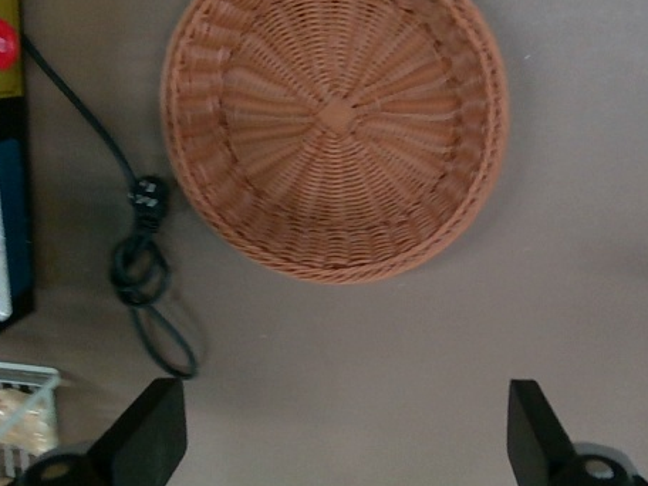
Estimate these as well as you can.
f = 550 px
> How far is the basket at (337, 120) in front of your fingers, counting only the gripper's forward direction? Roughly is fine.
36 centimetres
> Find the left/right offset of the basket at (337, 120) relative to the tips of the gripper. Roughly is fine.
4 centimetres left
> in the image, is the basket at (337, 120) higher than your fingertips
yes
